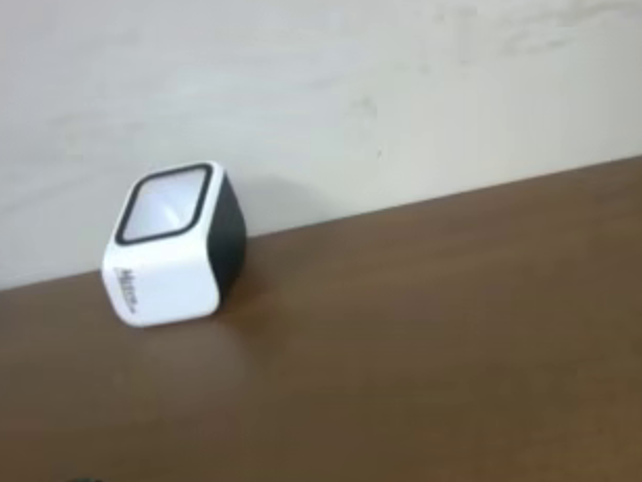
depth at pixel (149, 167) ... 0.662 m
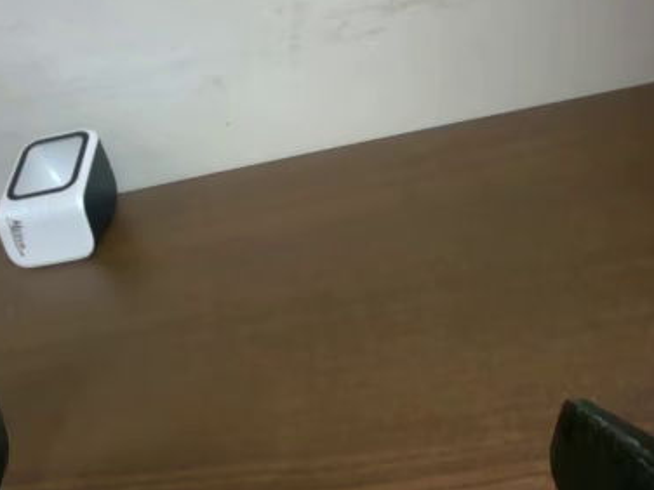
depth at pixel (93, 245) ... 0.511 m
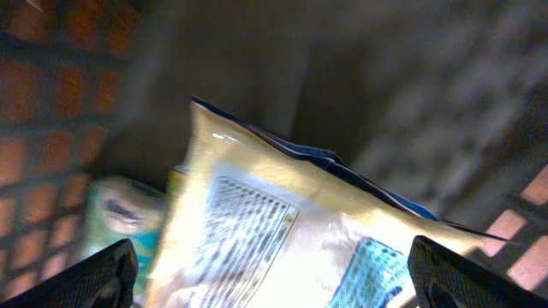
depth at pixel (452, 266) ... 0.074 m
